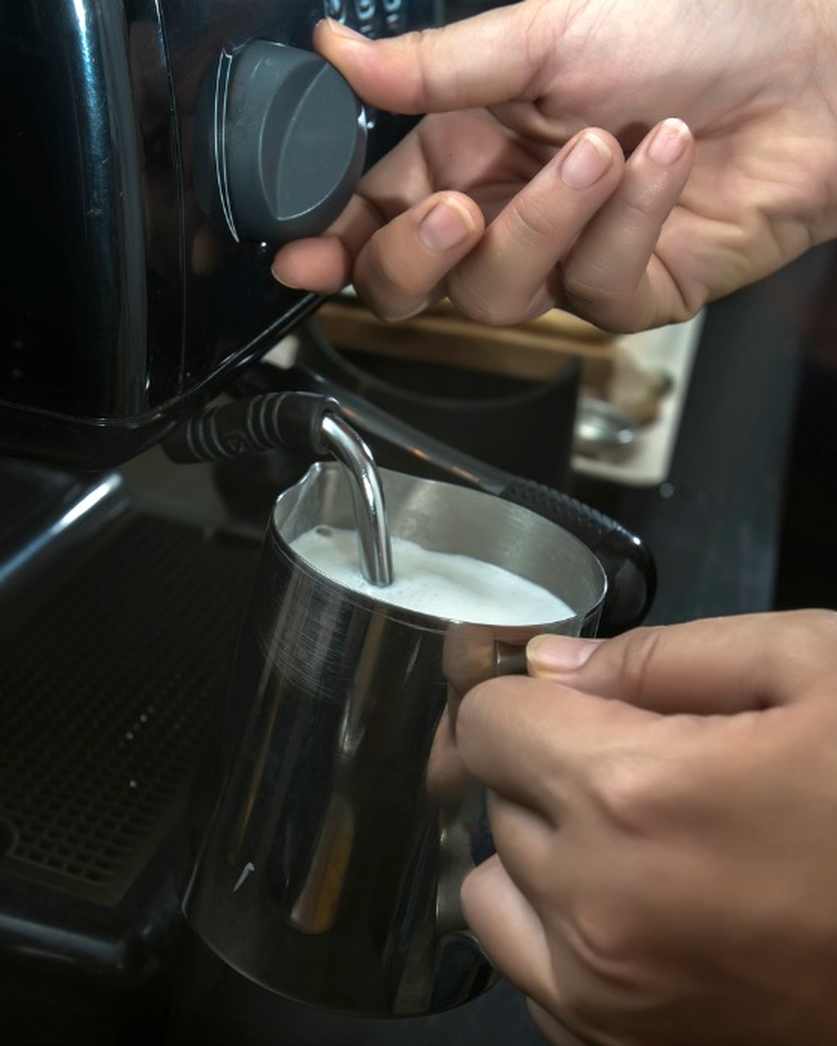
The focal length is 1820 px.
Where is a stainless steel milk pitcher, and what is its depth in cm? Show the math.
Position in the image: (363, 758)
Endpoints: (305, 1000), (431, 480)
Size in pixels = √((431 − 305)² + (1000 − 480)²) = 535 px
Real size ≈ 12.0 cm
Depth = focal length × real size / size in pixels = 1820 × 12.0 / 535 = 40.8 cm
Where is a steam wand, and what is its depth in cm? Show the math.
Position in the image: (295, 437)
Endpoints: (211, 407), (384, 511)
Size in pixels = √((384 − 211)² + (511 − 407)²) = 202 px
Real size ≈ 5.0 cm
Depth = focal length × real size / size in pixels = 1820 × 5.0 / 202 = 45.0 cm
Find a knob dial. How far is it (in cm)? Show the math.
Position in the image: (283, 142)
Endpoints: (278, 44), (286, 241)
Size in pixels = √((286 − 278)² + (241 − 44)²) = 197 px
Real size ≈ 4.4 cm
Depth = focal length × real size / size in pixels = 1820 × 4.4 / 197 = 40.6 cm
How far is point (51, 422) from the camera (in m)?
0.41
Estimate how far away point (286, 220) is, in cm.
41.5
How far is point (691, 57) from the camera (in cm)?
52.6
